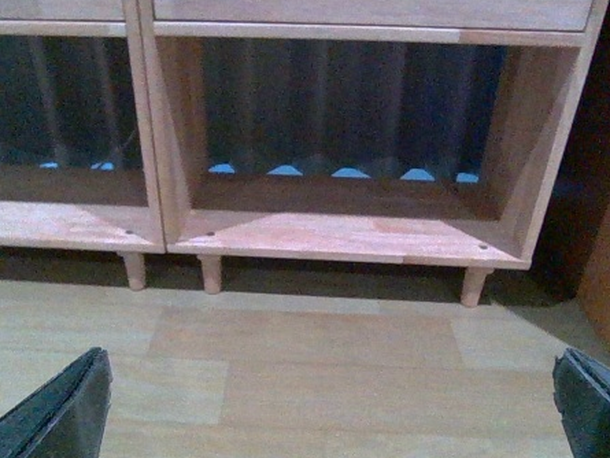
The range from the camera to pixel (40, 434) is 7.4cm.
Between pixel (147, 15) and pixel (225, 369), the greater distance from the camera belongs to pixel (225, 369).
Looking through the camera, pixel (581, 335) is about 92.7cm away.
